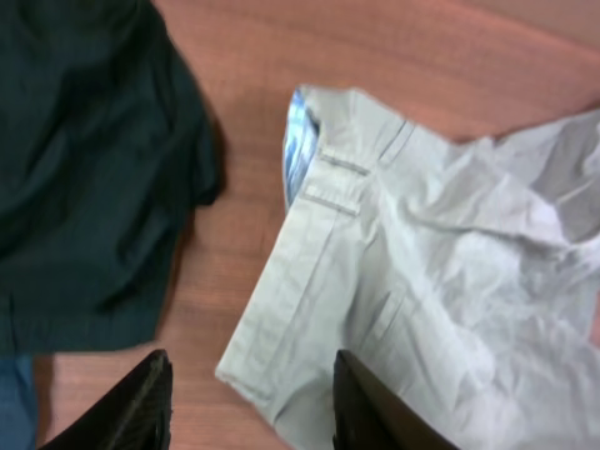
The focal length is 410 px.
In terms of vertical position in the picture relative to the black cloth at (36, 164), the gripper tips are further down.
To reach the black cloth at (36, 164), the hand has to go left.
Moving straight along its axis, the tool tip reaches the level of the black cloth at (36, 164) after 180 mm.
